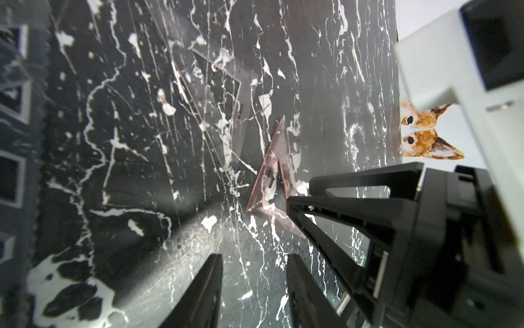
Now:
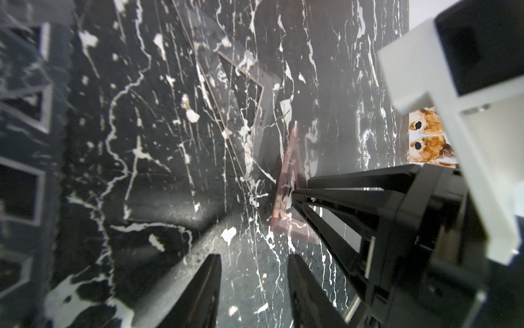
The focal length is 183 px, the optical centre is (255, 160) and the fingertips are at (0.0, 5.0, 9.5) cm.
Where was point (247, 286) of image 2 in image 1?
[230, 273]
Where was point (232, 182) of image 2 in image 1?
[211, 172]
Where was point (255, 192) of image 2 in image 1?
[236, 182]
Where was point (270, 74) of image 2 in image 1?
[247, 70]
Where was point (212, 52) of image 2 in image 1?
[187, 50]
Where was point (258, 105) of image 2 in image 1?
[236, 99]
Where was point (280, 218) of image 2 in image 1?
[262, 208]
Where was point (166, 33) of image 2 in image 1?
[140, 32]
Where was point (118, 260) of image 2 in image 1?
[98, 243]
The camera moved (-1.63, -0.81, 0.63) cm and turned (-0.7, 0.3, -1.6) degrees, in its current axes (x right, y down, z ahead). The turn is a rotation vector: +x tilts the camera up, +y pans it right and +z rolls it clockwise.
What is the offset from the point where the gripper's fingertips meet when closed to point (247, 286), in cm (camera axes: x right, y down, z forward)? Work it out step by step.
Same point in image 1: (230, 273)
Lens distortion: small
Without the rotation = (230, 273) rotated by (0.7, -0.3, 1.6) degrees = (226, 269)
Shift in x = 226 - 247 = -21 px
Pixels from centre = 226 - 255 = -29 px
Depth = (focal length * move right - pixels from centre * move ahead) / shift = (183 * (-1.63) - (-29) * 0.63) / (-21) = (-298.29 - (-18.27)) / (-21) = -280.02 / (-21) = 13.3 cm
Right of the camera: about -0.6 cm
Down from the camera: about 8.6 cm
From the fingertips = (right, down, depth) - fingertips = (-0.6, 8.6, 13.3) - (0.0, 5.0, 9.5) = (-0.6, 3.6, 3.8) cm
Between the fingers? no
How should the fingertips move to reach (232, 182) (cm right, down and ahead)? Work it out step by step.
Same point in image 1: (211, 172)
Lens distortion: small
Without the rotation = (211, 172) rotated by (0.7, -0.3, 1.6) degrees = (210, 169)
Shift in x = 210 - 232 = -22 px
Pixels from centre = 210 - 255 = -45 px
Depth = (focal length * move right - pixels from centre * move ahead) / shift = (183 * (-1.63) - (-45) * 0.63) / (-22) = (-298.29 - (-28.35)) / (-22) = -269.94 / (-22) = 12.3 cm
Right of the camera = (x - centre x) * depth / focal length = (232 - 255) * 12.3 / 183 = -1.5 cm
Down from the camera = (y - centre y) * depth / focal length = (182 - 160) * 12.3 / 183 = 1.5 cm
From the fingertips = (right, down, depth) - fingertips = (-1.5, 1.5, 12.3) - (0.0, 5.0, 9.5) = (-1.5, -3.5, 2.8) cm
Between the fingers? no
